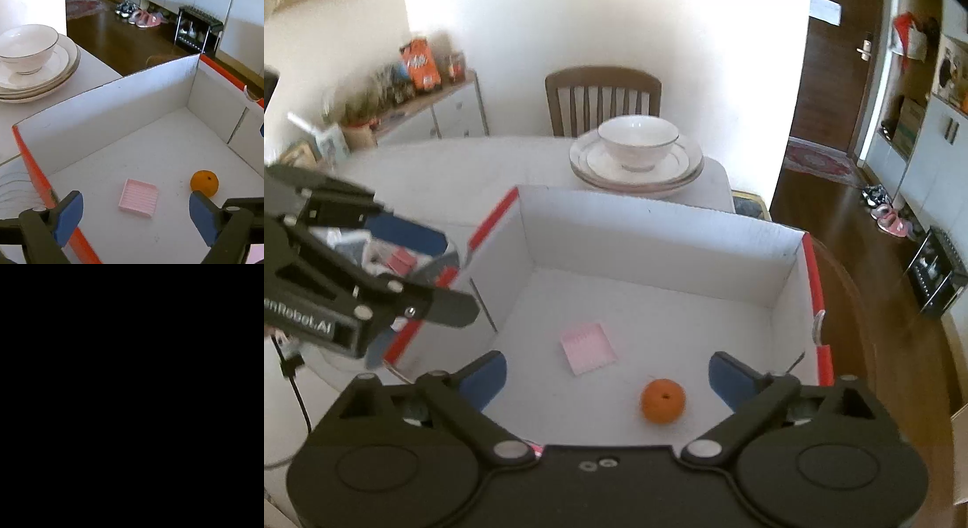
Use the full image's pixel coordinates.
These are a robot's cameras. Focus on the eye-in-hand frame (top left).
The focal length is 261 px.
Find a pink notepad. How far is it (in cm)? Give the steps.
Position in the image: (139, 203)
Endpoints: (121, 193), (156, 202)
Size in the image = √((156 - 121)² + (202 - 193)²) = 36 px
Actual size ≈ 4.4 cm
Depth = focal length · actual size / size in the image = 261 · 4.4 / 36 = 31.9 cm
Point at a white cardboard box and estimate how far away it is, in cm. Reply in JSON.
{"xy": [104, 107], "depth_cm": 31.4}
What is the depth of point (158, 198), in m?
0.32
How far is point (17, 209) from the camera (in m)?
0.29
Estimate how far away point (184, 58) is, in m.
0.35
